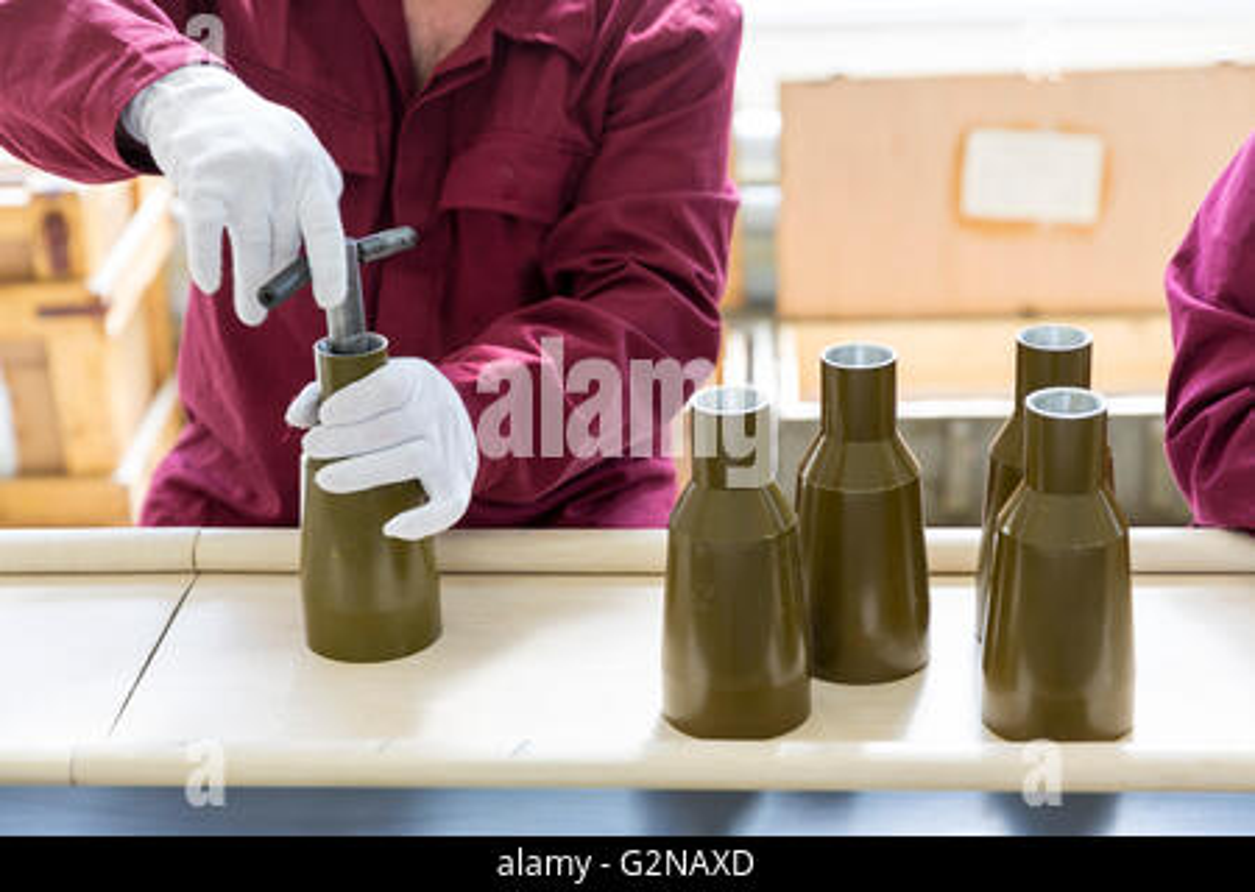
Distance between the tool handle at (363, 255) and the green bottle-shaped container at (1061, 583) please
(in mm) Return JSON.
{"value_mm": 438}

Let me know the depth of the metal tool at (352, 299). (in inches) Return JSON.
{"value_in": 59.2}

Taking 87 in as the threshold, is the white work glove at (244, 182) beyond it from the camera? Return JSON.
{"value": false}

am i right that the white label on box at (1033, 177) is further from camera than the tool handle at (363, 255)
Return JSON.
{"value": true}

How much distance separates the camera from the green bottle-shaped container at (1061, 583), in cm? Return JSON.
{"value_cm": 138.6}

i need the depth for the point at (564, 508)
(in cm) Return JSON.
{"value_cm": 193.0}

